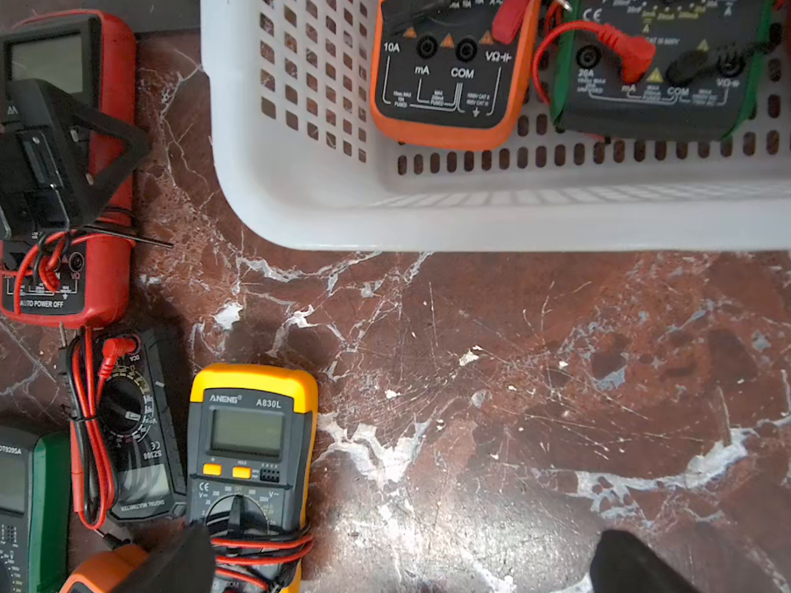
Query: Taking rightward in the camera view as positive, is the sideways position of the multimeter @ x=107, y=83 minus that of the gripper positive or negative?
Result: negative
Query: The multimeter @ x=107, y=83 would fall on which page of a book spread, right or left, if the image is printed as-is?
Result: left
